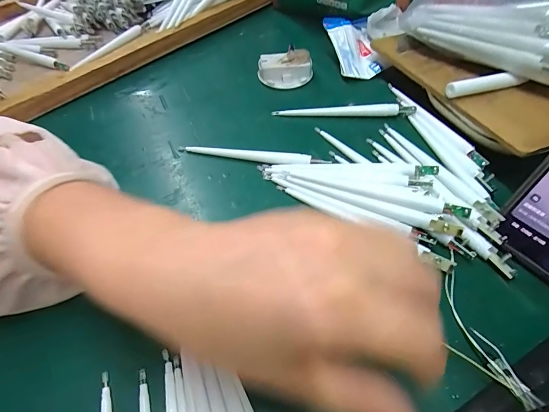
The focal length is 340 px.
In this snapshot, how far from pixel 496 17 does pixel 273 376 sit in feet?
1.11

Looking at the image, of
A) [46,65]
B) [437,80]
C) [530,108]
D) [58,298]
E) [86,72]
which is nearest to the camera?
[58,298]

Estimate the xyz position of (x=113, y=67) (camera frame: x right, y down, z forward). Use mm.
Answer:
(-188, -162, 395)

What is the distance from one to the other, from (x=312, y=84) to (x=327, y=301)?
0.32m

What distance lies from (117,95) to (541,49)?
0.41 m

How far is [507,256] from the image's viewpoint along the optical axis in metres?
0.23

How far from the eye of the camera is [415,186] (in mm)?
264

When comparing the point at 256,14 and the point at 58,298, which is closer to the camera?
the point at 58,298

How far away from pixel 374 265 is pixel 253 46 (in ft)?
1.32

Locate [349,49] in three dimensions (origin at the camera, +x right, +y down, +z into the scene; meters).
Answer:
(0.088, -0.184, 0.398)

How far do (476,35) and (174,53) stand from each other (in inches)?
13.61

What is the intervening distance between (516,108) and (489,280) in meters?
0.15

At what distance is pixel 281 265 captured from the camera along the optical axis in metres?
0.12

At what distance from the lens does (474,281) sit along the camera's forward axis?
23.3 cm

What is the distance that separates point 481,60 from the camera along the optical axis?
314 mm

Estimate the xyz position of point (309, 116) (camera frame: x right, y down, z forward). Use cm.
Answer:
(3.7, -9.4, 35.4)

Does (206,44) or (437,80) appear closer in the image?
(437,80)

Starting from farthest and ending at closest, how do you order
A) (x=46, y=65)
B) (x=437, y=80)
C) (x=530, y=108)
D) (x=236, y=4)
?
(x=236, y=4)
(x=46, y=65)
(x=437, y=80)
(x=530, y=108)

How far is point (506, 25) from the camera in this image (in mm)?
289

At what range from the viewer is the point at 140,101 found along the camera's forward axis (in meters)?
0.38

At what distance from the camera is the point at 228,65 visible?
0.42m

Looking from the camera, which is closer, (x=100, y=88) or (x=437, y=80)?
(x=437, y=80)

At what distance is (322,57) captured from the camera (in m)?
0.42
